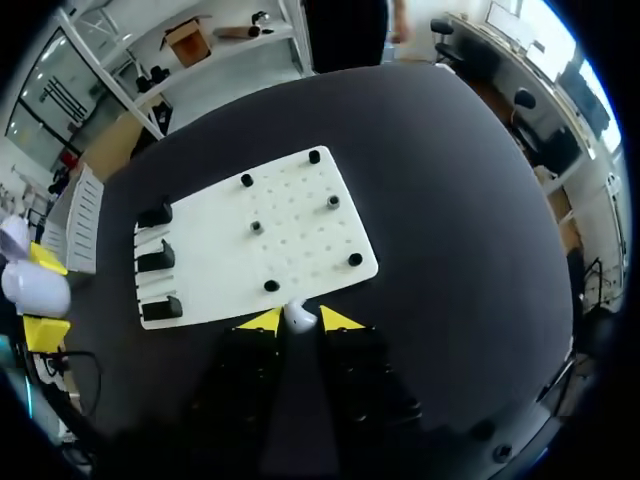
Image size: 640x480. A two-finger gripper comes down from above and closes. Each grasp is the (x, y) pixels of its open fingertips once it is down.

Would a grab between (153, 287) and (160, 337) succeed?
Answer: Yes

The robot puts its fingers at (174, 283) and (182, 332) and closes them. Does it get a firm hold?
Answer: Yes

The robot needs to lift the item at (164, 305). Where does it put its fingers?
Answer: [[166, 292], [173, 328]]

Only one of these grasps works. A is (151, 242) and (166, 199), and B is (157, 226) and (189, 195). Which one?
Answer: A

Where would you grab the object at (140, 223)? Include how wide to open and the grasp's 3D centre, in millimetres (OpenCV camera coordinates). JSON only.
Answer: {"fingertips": [[170, 226], [171, 199]], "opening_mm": 40, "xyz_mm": [-173, -26, 228]}

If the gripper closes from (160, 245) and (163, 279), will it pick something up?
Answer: Yes

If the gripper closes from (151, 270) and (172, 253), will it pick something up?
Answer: No

